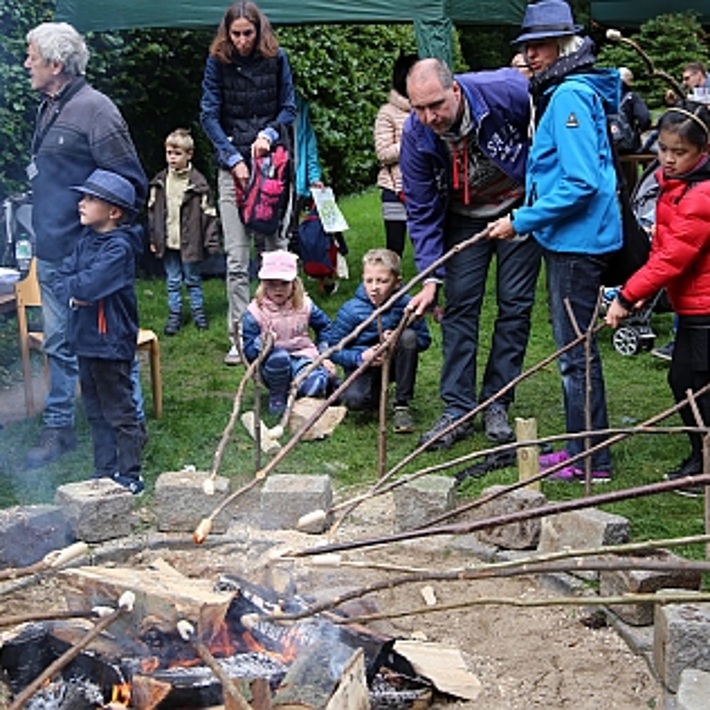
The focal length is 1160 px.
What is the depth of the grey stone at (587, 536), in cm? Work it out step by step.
Opposite edges: (538, 539), (628, 539)
Actual span ≈ 37.3 cm
Apparent span = 628 - 538 = 90 px
Distance from the camera = focal length × actual span / apparent span = 1160 × 37.3 / 90 = 480.8 cm
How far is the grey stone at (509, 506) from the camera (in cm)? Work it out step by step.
Opposite edges: (477, 519), (541, 519)
Actual span ≈ 28.3 cm
Apparent span = 541 - 477 = 64 px
Distance from the camera = focal length × actual span / apparent span = 1160 × 28.3 / 64 = 512.9 cm
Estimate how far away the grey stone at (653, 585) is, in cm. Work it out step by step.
Opposite edges: (611, 609), (680, 558)
Actual span ≈ 31.8 cm
Apparent span = √((680 - 611)² + (609 - 558)²) = 86 px
Distance from the camera = focal length × actual span / apparent span = 1160 × 31.8 / 86 = 428.9 cm
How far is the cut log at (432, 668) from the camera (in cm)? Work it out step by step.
Opposite edges: (399, 639), (474, 699)
Actual span ≈ 33.6 cm
Apparent span = √((474 - 399)² + (699 - 639)²) = 96 px
Distance from the camera = focal length × actual span / apparent span = 1160 × 33.6 / 96 = 406.0 cm
